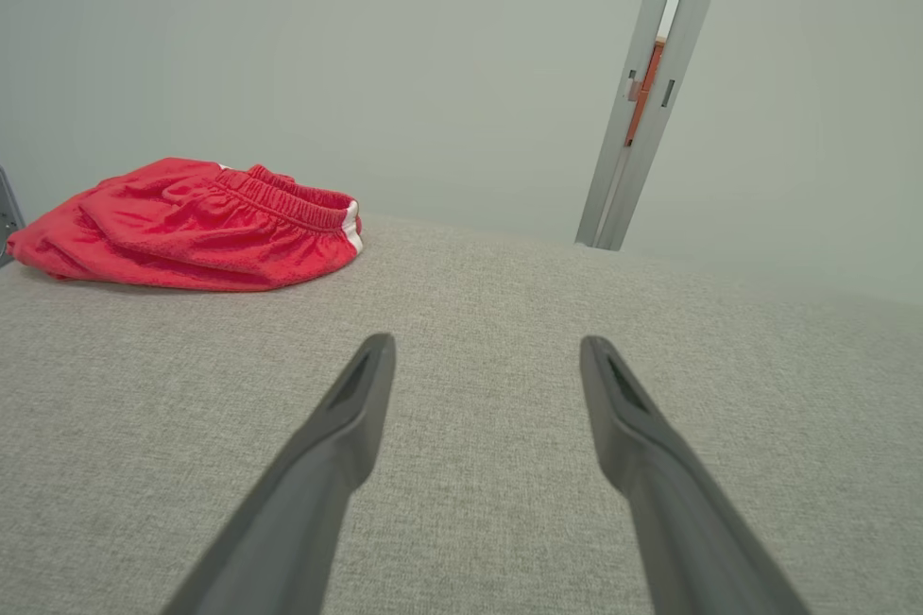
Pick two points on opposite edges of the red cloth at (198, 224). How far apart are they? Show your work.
Real span ≈ 21.4 cm
Endpoints: (48, 212), (359, 237)
Apparent span = sqrt((359 - 48)^2 + (237 - 212)^2) = 312 px
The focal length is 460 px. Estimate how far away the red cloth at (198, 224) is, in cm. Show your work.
Distance = focal length * real span / apparent span = 460 * 21.4 / 312 = 31.6 cm
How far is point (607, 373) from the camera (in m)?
0.090
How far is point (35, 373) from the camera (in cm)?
22.6
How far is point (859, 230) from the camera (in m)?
0.722
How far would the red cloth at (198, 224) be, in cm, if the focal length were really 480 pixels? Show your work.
Distance = focal length * real span / apparent span = 480 * 21.4 / 312 = 32.9 cm
